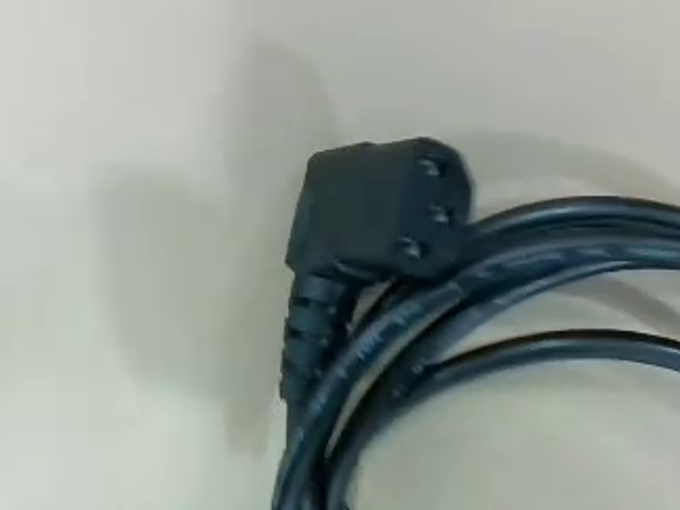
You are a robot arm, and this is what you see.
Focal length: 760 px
<question>Tell me: pixel [62, 397] or pixel [420, 49], which is nearer the camera? Reply in plain English.</question>
<answer>Closer: pixel [420, 49]</answer>
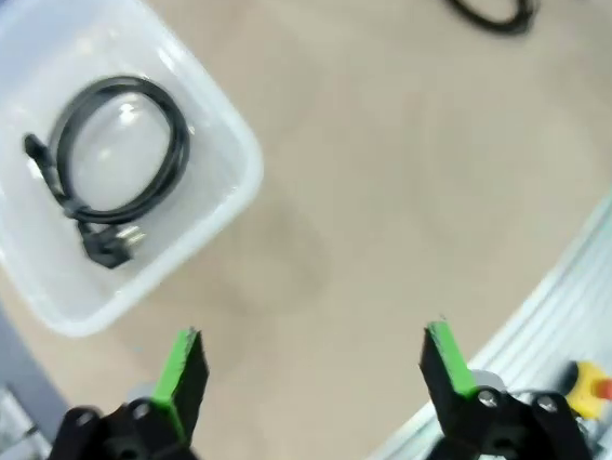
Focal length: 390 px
<question>Tell me: pixel [27, 31] or pixel [26, 107], which is nearer the camera? Reply in plain English.</question>
<answer>Closer: pixel [27, 31]</answer>
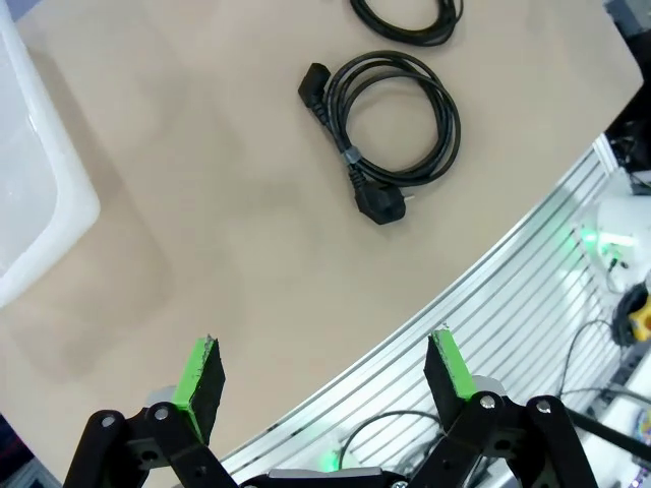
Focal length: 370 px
<question>Tell me: pixel [511, 155] or pixel [633, 343], which is nearer the camera? Reply in plain English.</question>
<answer>Closer: pixel [511, 155]</answer>
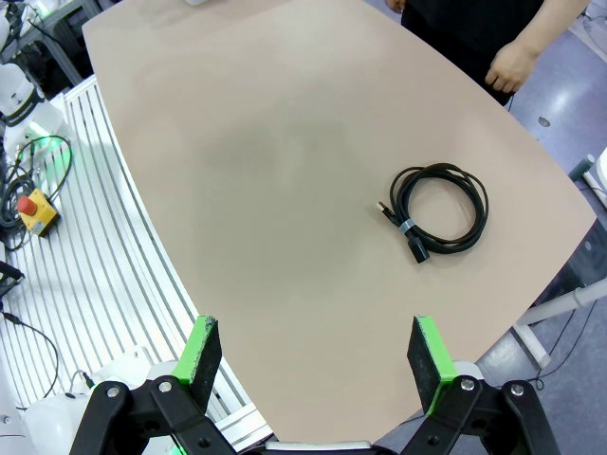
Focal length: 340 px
<question>Tell me: pixel [372, 340] or pixel [213, 107], which is nearer the camera? Reply in plain English.</question>
<answer>Closer: pixel [372, 340]</answer>
